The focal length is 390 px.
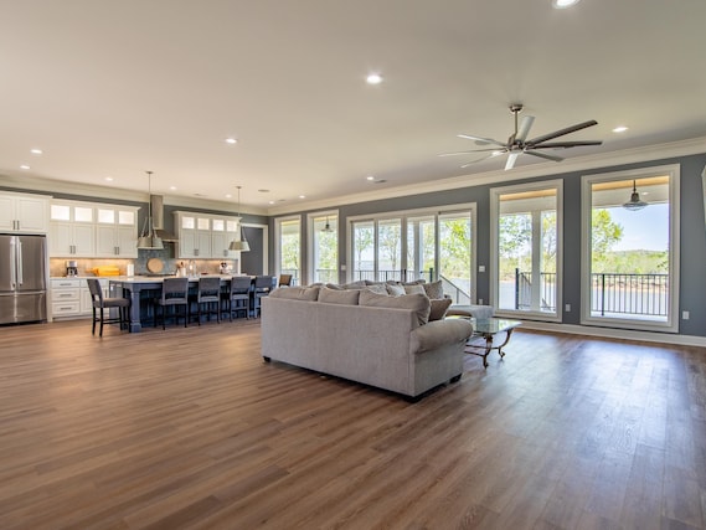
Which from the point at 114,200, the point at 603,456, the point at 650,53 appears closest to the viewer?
the point at 603,456

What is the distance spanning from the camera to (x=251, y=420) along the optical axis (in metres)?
2.95

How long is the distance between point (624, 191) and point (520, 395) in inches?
172

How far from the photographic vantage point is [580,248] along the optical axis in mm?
6109

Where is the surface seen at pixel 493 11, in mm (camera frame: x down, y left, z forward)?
(-1678, -932, 2522)

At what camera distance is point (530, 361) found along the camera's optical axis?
4.50 metres

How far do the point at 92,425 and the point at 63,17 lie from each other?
2.86m

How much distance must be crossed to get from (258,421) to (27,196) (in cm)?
775

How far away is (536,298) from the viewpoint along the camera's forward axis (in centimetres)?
673

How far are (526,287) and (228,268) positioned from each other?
303 inches

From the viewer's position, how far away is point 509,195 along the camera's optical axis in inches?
276

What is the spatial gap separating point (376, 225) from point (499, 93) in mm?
5526

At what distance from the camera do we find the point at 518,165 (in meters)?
6.56

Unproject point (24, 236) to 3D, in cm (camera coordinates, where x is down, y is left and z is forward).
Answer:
(-55, 630, 766)

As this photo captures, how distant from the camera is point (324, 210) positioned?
10.3 metres

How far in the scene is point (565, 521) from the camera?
174 cm

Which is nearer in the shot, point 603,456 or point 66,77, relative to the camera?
point 603,456

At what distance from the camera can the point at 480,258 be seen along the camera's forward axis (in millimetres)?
7282

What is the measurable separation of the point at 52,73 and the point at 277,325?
10.3 feet

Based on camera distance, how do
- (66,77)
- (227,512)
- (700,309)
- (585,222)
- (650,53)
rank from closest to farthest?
1. (227,512)
2. (650,53)
3. (66,77)
4. (700,309)
5. (585,222)

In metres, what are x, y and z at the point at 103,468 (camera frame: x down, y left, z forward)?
(1.17, 1.44, 2.28)

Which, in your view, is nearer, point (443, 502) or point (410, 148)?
point (443, 502)
